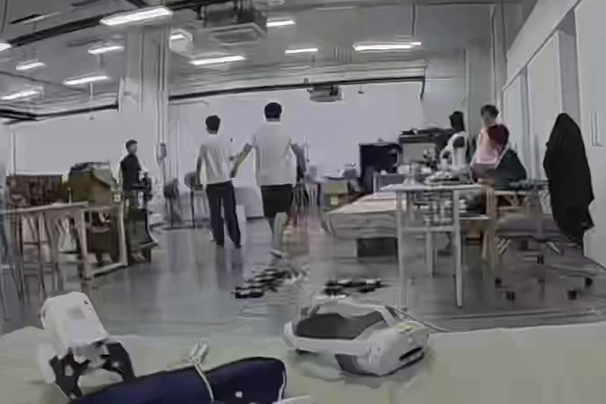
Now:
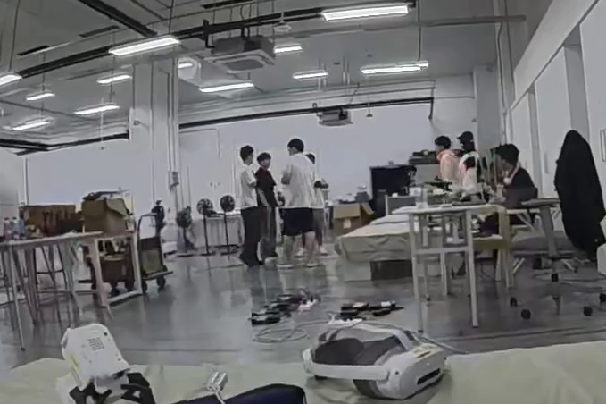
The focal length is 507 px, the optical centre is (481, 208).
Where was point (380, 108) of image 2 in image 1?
[371, 85]
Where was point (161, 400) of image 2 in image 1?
[140, 371]
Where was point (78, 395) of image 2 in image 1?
[56, 364]
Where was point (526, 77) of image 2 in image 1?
[519, 58]
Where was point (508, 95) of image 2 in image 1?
[500, 76]
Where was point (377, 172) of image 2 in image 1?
[367, 150]
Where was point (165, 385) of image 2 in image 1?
[146, 356]
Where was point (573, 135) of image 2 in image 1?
[564, 118]
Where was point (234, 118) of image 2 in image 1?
[224, 91]
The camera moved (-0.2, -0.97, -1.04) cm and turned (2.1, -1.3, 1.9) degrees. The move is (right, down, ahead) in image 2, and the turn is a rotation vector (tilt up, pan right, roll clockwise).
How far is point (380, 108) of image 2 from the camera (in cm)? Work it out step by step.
Match in image 1: (371, 85)
Lens distortion: small
Without the rotation = (371, 85) rotated by (-2.1, 1.3, -1.9) degrees = (380, 109)
Parallax in y = 109 - 108 = 1 px, too small to triangulate
Depth by eye ≈ 626.2 cm
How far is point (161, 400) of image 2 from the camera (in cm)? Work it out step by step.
Match in image 1: (140, 371)
Lens distortion: too large to triangulate
Depth by eye ≈ 85.5 cm
